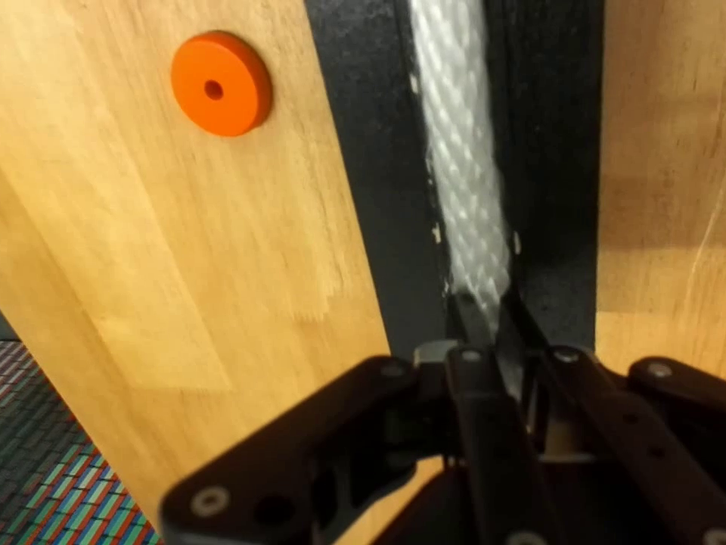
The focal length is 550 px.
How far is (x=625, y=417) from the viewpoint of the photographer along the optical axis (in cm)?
9.5

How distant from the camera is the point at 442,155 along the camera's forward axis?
0.142m

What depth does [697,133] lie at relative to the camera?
0.588 feet

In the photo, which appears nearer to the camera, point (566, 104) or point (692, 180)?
point (566, 104)

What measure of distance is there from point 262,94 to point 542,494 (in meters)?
0.175

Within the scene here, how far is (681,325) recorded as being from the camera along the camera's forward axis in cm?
22.3

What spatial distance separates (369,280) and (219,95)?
0.328 ft

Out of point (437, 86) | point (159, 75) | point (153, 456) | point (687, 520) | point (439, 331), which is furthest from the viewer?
point (153, 456)

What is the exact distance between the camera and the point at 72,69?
23.3cm

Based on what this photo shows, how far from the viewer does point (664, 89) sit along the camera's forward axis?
0.175 m

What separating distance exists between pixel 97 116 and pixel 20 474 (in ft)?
3.464

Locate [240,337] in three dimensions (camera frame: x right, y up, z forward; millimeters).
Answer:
(-66, -35, 304)

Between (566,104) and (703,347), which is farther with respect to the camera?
(703,347)

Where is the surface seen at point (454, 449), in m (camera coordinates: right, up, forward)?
(0.017, -0.033, 0.104)

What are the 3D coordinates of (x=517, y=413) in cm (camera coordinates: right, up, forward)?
(2.8, -2.5, 9.8)

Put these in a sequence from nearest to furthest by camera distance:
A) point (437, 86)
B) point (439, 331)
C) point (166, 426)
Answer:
point (437, 86) → point (439, 331) → point (166, 426)

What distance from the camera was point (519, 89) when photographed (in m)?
0.135

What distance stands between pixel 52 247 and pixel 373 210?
0.216m

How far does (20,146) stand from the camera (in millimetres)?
267

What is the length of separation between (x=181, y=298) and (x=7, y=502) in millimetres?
963

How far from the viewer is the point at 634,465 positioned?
0.273 feet

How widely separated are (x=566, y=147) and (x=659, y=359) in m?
0.058

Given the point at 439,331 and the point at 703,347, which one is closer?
the point at 439,331
